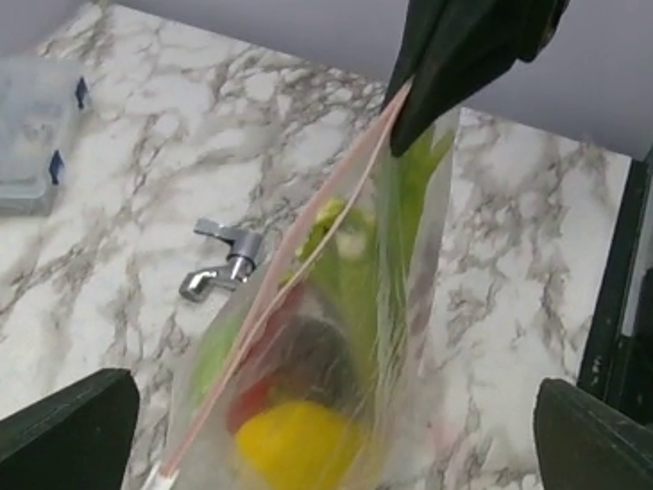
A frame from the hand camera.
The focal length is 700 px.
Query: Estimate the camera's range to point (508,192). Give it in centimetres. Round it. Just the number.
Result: 76
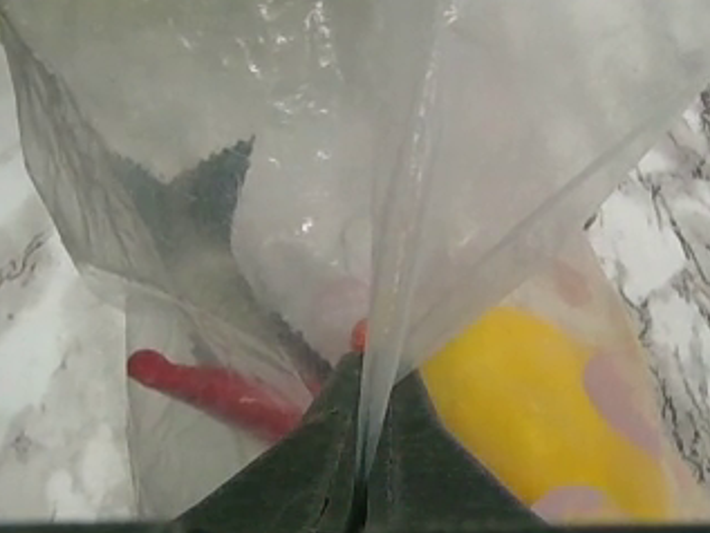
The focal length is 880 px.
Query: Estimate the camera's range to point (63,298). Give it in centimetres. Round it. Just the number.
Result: 34
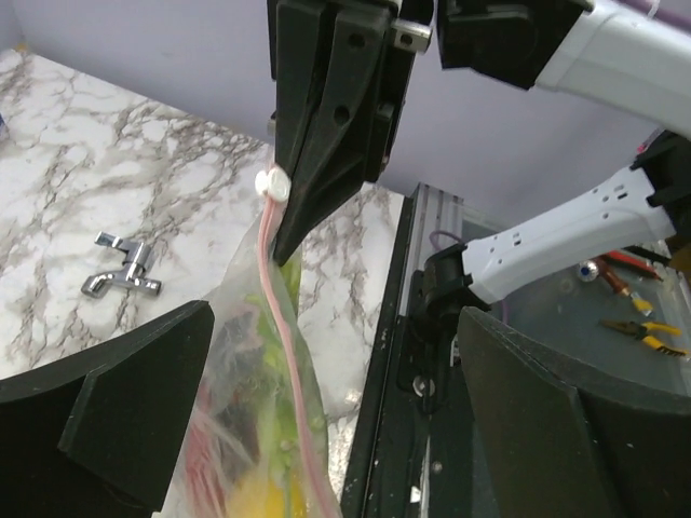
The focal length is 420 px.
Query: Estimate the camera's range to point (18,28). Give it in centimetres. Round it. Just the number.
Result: 72
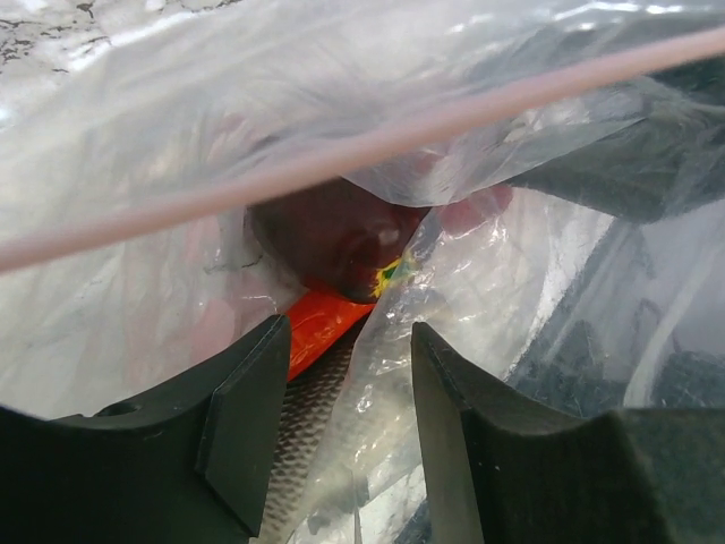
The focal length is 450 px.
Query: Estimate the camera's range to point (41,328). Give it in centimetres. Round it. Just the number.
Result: 16
